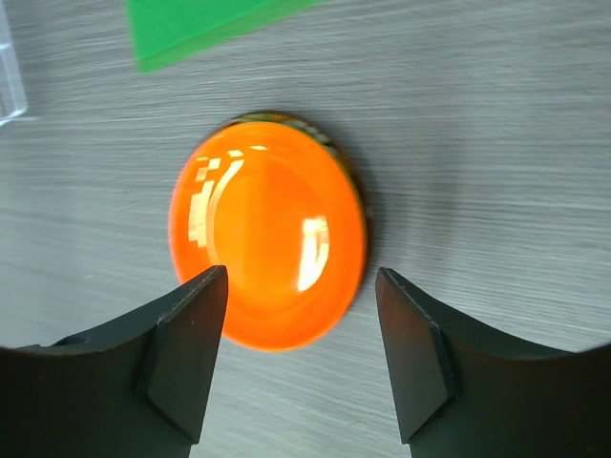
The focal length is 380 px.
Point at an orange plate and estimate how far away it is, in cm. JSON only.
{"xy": [265, 205], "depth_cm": 25.9}
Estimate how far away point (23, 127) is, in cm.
39.6
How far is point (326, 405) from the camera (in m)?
0.274
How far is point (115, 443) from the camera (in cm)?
6.9
